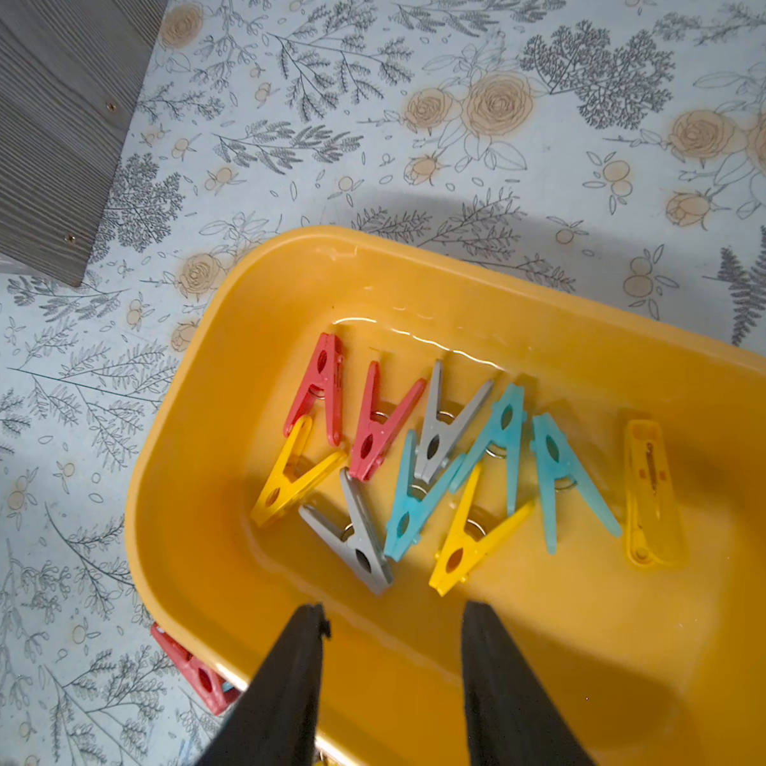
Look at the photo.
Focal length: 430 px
the yellow clothespin at (468, 549) camera range ... 19.2 cm
the centre-frame yellow-orange plastic tub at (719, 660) side relative to gripper (left/right) ... right
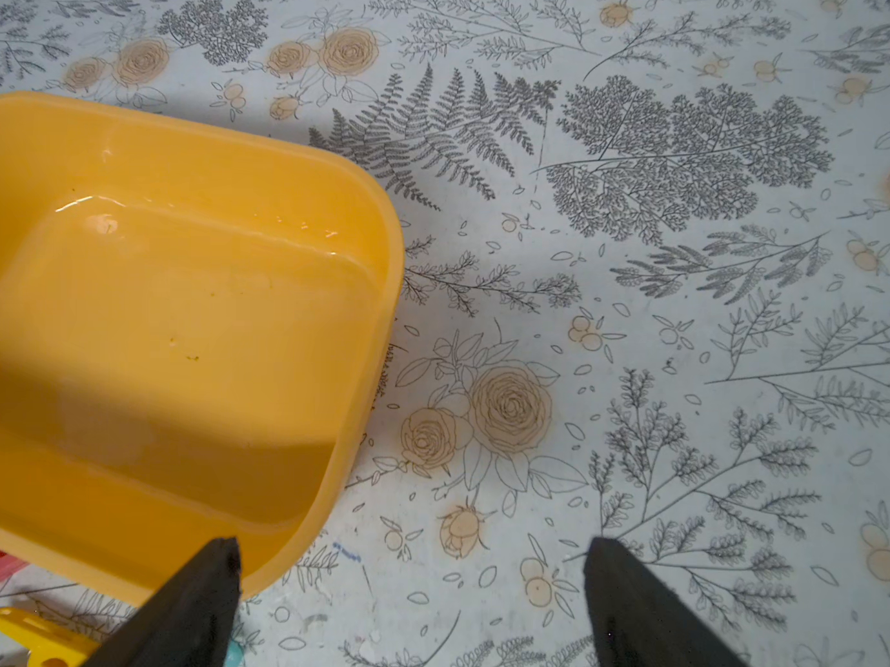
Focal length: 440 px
the yellow pin at (59, 647) camera range ... 18.1 cm
the yellow pin at (59, 647) side relative to gripper (left/right) ... left
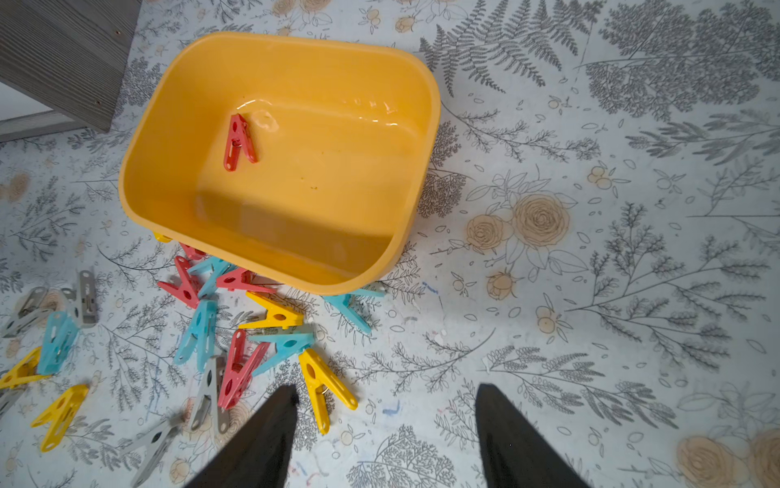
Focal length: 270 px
the yellow pin at (74, 397) camera range ... 25.7 cm
the yellow pin at (74, 397) side relative to gripper (left/right) ... left
